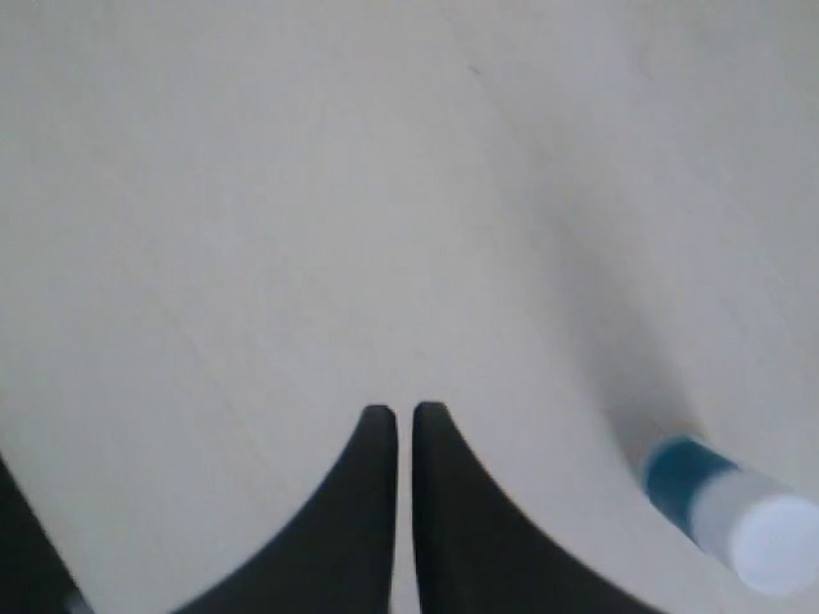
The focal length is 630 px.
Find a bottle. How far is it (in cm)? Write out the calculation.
Pixel: (723, 505)
Edge pixels: (711, 554), (758, 472)
Apparent span = sqrt((758 - 711)^2 + (554 - 472)^2) = 95 px
Actual span: about 3.5 cm
Depth = focal length * actual span / apparent span = 630 * 3.5 / 95 = 23.2 cm
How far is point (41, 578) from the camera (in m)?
0.267
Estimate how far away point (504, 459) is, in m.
0.276
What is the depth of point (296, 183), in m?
0.267
